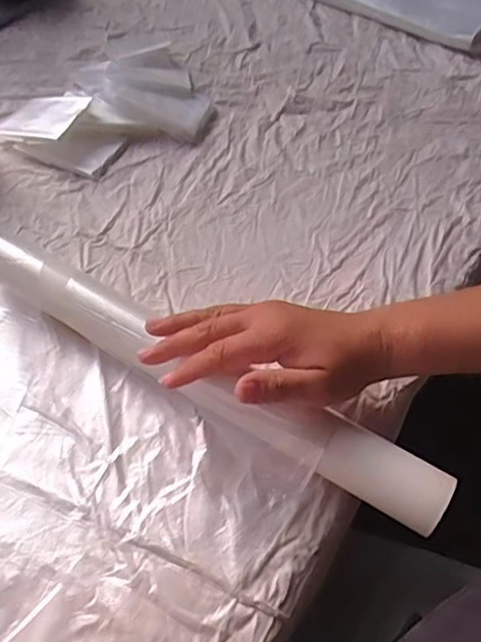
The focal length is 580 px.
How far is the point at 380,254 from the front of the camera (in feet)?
1.636

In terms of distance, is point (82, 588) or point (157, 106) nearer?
point (82, 588)

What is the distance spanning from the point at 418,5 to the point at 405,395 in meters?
0.535

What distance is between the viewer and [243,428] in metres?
0.383

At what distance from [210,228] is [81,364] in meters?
0.170

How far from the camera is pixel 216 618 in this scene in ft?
1.067

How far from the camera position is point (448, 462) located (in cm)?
50.2

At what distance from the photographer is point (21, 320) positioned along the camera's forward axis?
0.438 m

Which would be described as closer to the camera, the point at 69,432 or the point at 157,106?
the point at 69,432

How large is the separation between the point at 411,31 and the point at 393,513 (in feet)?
1.943

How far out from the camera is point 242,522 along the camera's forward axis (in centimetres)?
35.6

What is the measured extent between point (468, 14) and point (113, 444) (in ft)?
2.149

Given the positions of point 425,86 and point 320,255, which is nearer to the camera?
point 320,255

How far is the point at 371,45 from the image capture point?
2.275 ft

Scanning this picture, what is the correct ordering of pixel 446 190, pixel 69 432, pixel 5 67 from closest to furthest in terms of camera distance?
1. pixel 69 432
2. pixel 446 190
3. pixel 5 67

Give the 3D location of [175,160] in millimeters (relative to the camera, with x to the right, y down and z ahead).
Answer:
(-62, -154, 562)

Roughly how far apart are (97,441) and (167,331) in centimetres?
8.9

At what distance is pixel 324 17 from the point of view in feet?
2.367

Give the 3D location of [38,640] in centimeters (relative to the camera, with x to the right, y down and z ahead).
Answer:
(-11.1, 17.6, 31.3)

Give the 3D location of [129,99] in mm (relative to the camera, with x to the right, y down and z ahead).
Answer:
(-107, -213, 568)

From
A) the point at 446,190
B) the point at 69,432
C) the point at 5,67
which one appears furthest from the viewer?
the point at 5,67

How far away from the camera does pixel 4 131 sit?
55.4 centimetres

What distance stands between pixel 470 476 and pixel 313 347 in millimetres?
249
